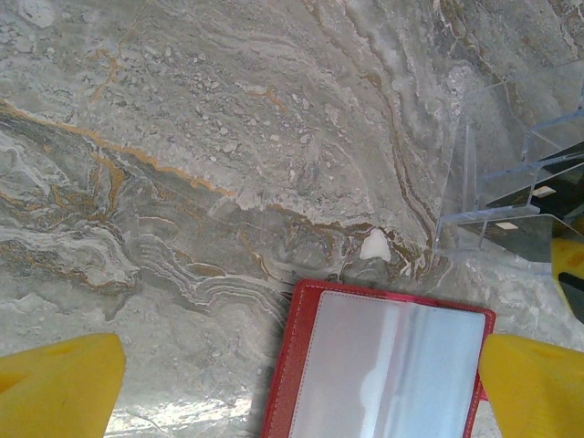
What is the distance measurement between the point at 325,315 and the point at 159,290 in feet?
0.256

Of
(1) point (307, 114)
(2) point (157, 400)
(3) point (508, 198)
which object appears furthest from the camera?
(3) point (508, 198)

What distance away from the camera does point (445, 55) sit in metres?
0.216

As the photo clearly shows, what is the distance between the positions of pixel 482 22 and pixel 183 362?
26.5cm

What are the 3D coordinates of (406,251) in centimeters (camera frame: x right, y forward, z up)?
(6.5, 21.1, -1.9)

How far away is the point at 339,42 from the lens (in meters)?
0.183

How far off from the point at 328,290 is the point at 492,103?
0.172 m

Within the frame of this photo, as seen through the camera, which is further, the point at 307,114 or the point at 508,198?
the point at 508,198

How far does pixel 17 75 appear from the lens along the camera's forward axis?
126 mm

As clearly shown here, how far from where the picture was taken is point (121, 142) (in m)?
0.141

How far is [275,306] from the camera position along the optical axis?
175mm

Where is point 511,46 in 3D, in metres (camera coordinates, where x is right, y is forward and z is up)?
(0.147, 0.243, 0.118)

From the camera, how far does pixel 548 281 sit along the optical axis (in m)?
0.278

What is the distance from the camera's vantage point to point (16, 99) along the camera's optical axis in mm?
126

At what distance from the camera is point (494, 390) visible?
0.286ft

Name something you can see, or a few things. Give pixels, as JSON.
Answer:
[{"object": "clear stand", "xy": [484, 182]}]

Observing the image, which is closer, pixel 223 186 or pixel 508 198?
pixel 223 186

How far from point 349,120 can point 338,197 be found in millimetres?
41
